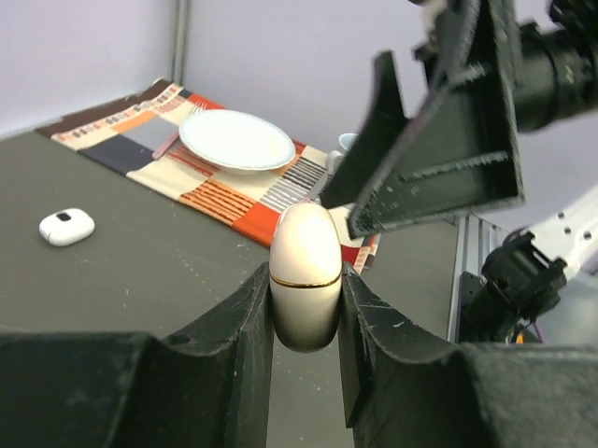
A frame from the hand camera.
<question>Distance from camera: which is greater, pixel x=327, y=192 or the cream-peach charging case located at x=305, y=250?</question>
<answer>pixel x=327, y=192</answer>
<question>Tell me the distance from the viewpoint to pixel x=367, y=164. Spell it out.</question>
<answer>twenty-seven centimetres</answer>
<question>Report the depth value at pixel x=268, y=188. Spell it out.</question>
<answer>sixty-four centimetres</answer>
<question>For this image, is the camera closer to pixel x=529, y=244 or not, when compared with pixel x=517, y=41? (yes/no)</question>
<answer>no</answer>
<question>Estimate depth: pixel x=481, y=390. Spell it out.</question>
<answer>three centimetres</answer>
